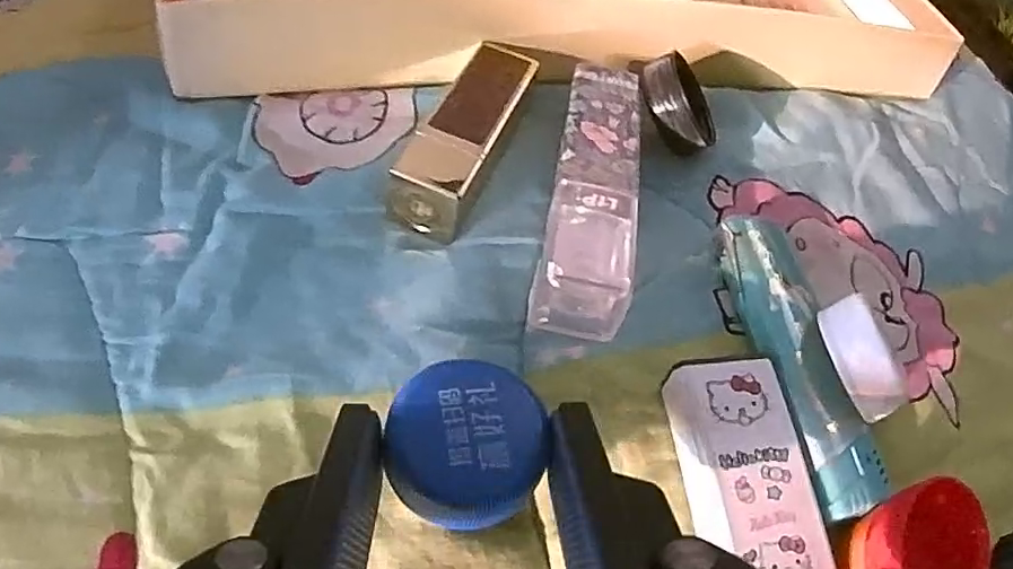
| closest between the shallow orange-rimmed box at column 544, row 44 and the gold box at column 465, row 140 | gold box |
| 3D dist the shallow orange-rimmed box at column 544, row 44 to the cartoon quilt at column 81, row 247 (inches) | 5 |
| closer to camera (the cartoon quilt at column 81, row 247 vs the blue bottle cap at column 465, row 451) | blue bottle cap |
